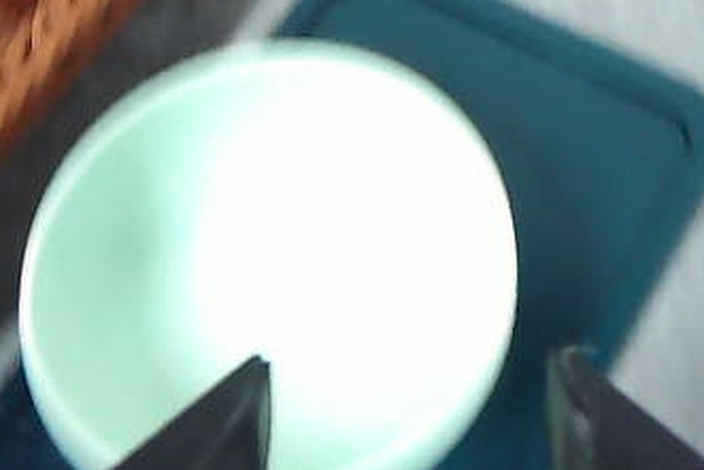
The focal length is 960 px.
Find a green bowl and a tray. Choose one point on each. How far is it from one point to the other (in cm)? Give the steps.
Green bowl: at (286, 200), depth ≈ 30.4 cm
Tray: at (607, 147), depth ≈ 32.8 cm
Difference in the image plane ≈ 10.8 cm
Depth difference = 32.8 - 30.4 = 2.4 cm
Straight-line distance = √(difference in the image plane² + depth difference²) = √(10.8² + 2.4²) = 11.1 cm
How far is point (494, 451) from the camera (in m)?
0.29
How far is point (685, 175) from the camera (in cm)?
31.8
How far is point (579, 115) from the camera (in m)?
0.33
